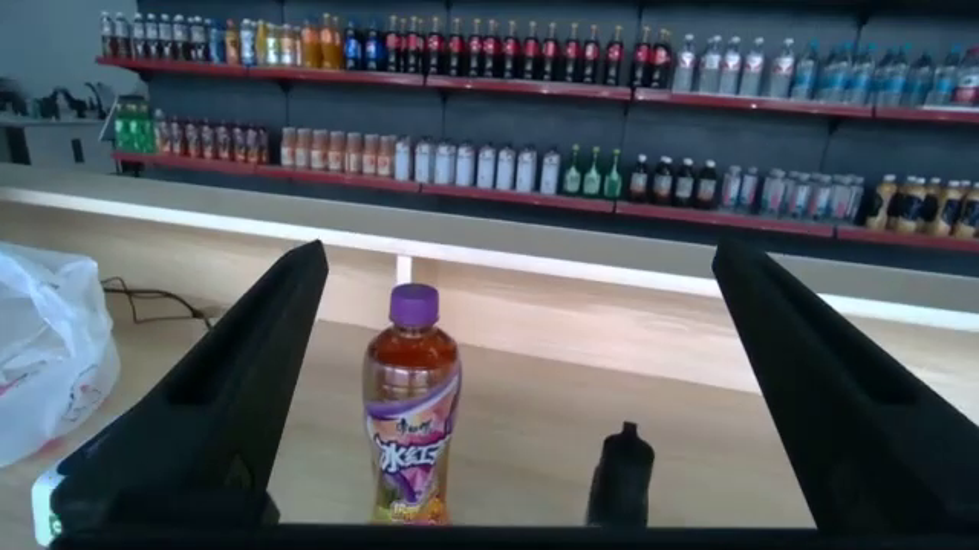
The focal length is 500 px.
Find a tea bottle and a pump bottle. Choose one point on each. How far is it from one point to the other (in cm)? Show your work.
Tea bottle: at (413, 405), depth ≈ 29.4 cm
Pump bottle: at (621, 474), depth ≈ 28.7 cm
Offset across the image ≈ 12.7 cm
Depth offset = 29.4 - 28.7 = 0.7 cm
Distance = sqrt(offset across the image^2 + depth offset^2) = sqrt(12.7^2 + 0.7^2) = 12.7 cm
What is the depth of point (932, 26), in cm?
161.3
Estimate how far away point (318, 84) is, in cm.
209.8
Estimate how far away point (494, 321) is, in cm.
61.9
